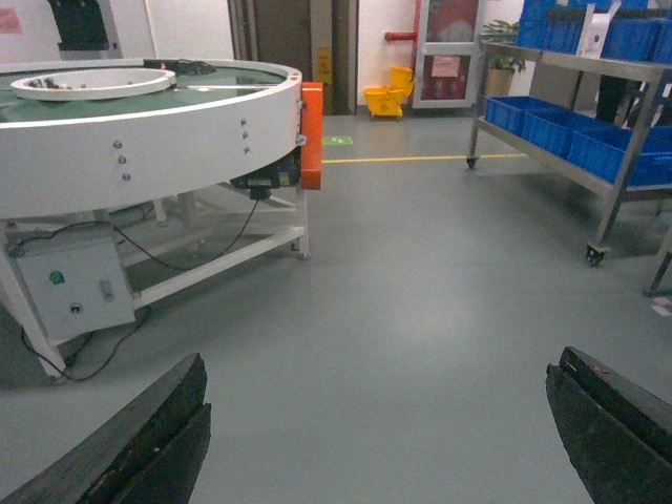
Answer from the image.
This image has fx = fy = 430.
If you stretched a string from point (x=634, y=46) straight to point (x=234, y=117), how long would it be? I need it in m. 1.97 m
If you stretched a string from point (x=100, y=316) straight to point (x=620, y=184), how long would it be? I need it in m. 2.12 m
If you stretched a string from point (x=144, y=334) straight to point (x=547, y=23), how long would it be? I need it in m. 2.71 m
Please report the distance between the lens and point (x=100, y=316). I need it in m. 1.36 m
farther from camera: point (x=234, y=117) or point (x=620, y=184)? point (x=620, y=184)
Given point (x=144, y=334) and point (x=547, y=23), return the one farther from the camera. point (x=547, y=23)
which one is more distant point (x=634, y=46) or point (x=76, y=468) point (x=634, y=46)
